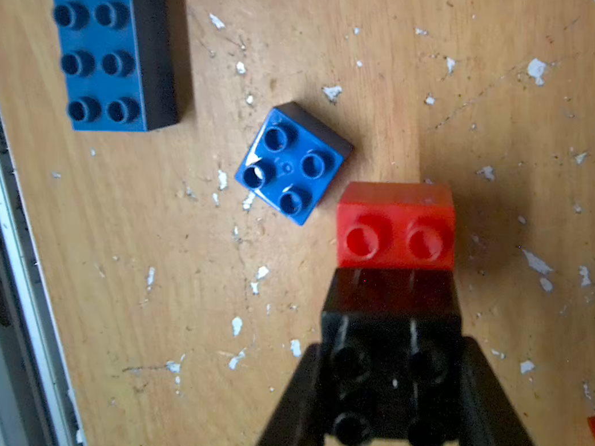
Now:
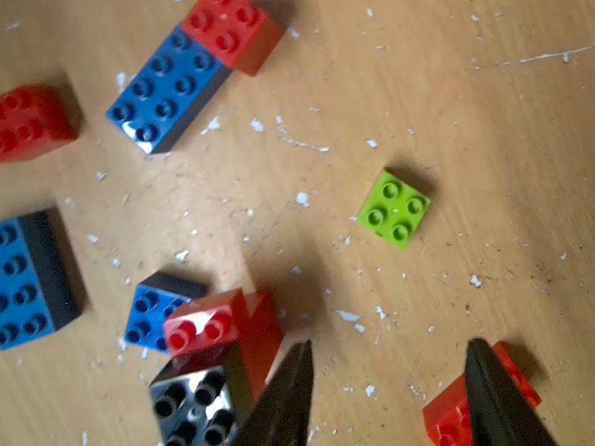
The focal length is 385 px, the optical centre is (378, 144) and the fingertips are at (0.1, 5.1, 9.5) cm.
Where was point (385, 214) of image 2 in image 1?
out of view
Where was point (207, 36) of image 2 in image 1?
out of view
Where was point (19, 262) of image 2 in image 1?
[118, 13]
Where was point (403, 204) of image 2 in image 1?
out of view
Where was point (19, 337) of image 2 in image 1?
[100, 120]
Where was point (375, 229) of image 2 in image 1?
out of view
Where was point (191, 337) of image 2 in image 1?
[382, 244]
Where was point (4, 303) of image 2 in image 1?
[89, 65]
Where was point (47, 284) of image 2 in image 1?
[147, 61]
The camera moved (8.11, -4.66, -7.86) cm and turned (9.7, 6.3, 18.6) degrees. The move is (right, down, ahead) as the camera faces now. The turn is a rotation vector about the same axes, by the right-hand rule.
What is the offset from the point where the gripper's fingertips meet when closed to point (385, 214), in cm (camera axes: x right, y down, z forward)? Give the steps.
In image 1: out of view, so can't triangulate
Depth by eye ≈ 21.3 cm
Right of the camera ≈ 0.4 cm
Down from the camera ≈ 3.6 cm
Offset = (right, down, depth) − fingertips = (0.4, 3.6, 21.3) − (0.1, 5.1, 9.5) = (0.3, -1.5, 11.8) cm
Is that point where the fingertips would close? no
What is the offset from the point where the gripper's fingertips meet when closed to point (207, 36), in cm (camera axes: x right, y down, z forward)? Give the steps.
In image 1: out of view, so can't triangulate
Depth by eye ≈ 18.8 cm
Right of the camera ≈ -8.4 cm
Down from the camera ≈ -4.9 cm
Offset = (right, down, depth) − fingertips = (-8.4, -4.9, 18.8) − (0.1, 5.1, 9.5) = (-8.5, -10.0, 9.3) cm
Is that point where the fingertips would close? no
